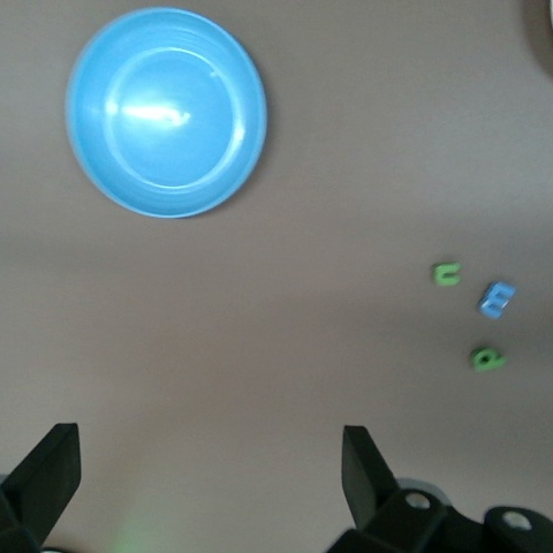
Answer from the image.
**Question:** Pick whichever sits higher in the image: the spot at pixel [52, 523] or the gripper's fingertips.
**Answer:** The gripper's fingertips are higher in the image.

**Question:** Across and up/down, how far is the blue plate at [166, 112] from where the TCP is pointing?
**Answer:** Aiming the tool tip at the blue plate at [166, 112] without moving forward requires 6.5 centimetres left and 21.1 centimetres up.

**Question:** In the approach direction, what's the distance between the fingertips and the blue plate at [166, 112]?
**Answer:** Projected onto the approach axis, the distance from the fingertips to the blue plate at [166, 112] comes to 31.9 centimetres.

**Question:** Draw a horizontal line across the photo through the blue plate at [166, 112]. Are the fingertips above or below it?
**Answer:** The fingertips appear below the blue plate at [166, 112] in the photo.

